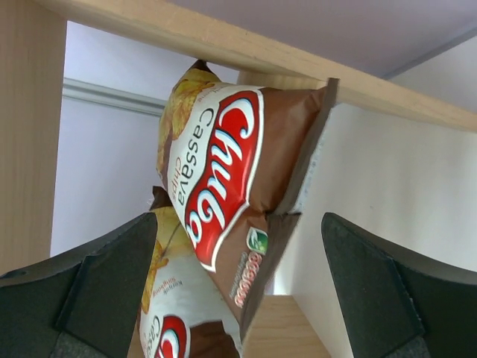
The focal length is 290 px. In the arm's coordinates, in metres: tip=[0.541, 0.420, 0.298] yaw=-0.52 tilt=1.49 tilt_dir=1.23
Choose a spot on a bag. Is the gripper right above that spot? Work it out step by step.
Bag: pixel (237, 145)
Spot straight below the gripper: right of the picture
Offset right in the picture: about -0.019 m
Offset up in the picture: about 0.062 m
Picture right, in the arm's axes = (cos(yaw), sin(yaw)) = (cos(-0.52), sin(-0.52)) = (0.868, -0.497)
Picture up, in the arm's axes = (-sin(yaw), cos(yaw)) = (0.497, 0.868)
Move = offset right * picture right + offset up * picture up = -0.019 * (0.868, -0.497) + 0.062 * (0.497, 0.868) = (0.014, 0.063) m
Target = tip + move = (0.541, 0.420) + (0.014, 0.063) = (0.555, 0.483) m
Distance to move = sqrt(0.014^2 + 0.063^2) = 0.065 m
Lined up (within 0.02 m)? 0.065 >= 0.02, so no
